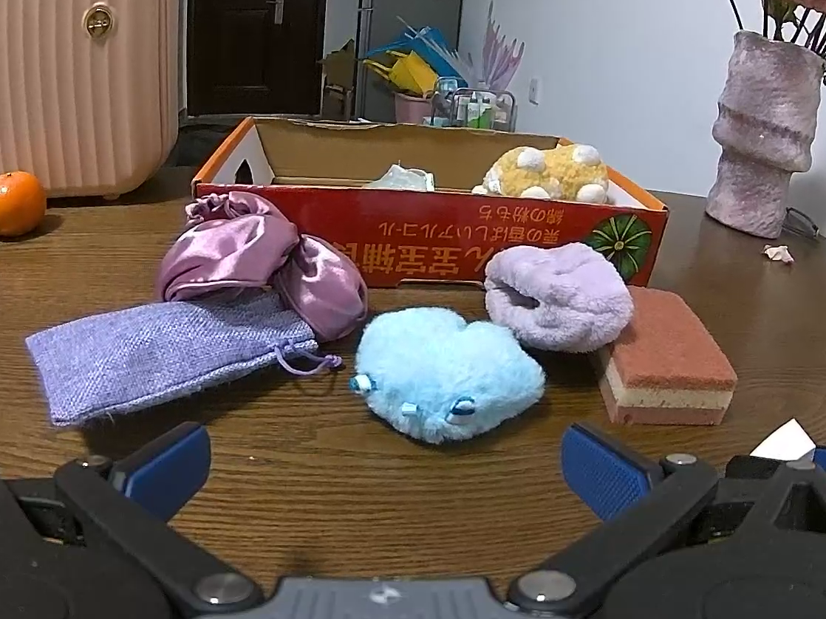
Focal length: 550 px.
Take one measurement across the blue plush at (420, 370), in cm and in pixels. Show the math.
Real size ≈ 8.5 cm
Opposite edges: (358, 351), (531, 405)
Apparent size = √((531 - 358)² + (405 - 351)²) = 181 px
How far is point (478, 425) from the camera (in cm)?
23.5
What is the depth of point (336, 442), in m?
0.241
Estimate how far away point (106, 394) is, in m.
0.207
